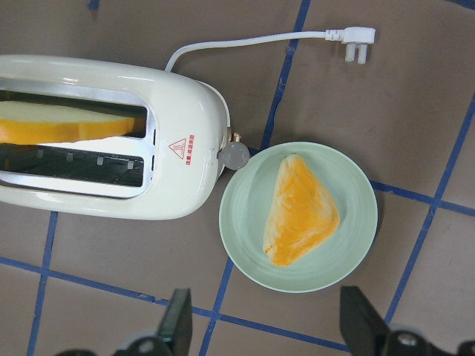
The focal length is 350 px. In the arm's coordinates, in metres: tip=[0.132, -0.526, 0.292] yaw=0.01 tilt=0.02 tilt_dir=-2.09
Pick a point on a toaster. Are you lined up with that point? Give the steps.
Toaster: at (157, 173)
Where the gripper would land: (251, 192)
Offset right in the image ≈ -0.082 m
Offset up in the image ≈ 0.045 m
Image right, in the arm's axes = (cos(yaw), sin(yaw)) = (cos(0.01), sin(0.01)) = (1.000, 0.010)
Image up, in the arm's axes = (-sin(yaw), cos(yaw)) = (-0.010, 1.000)
Move = offset right × image right + offset up × image up = -0.082 × (1.000, 0.010) + 0.045 × (-0.010, 1.000) = (-0.082, 0.044) m
Goal = tip + move = (0.132, -0.526) + (-0.082, 0.044) = (0.050, -0.482) m
Length of the move = √((-0.082)² + 0.044²) = 0.093 m
Lined up (within 0.02 m)? 0.093 ≥ 0.02, so no
